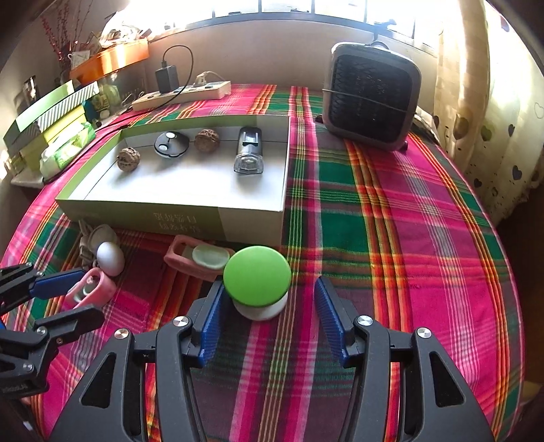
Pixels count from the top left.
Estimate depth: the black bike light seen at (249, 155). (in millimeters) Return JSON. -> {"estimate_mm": 177}
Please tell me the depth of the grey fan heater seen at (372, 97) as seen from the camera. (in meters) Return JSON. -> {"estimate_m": 0.182}
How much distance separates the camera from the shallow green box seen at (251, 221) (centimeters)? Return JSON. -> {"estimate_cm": 12.3}
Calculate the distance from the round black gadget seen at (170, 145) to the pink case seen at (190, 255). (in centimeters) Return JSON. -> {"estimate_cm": 15.5}
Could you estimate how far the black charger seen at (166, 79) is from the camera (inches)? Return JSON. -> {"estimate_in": 13.7}
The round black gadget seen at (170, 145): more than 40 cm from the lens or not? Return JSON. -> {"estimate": false}
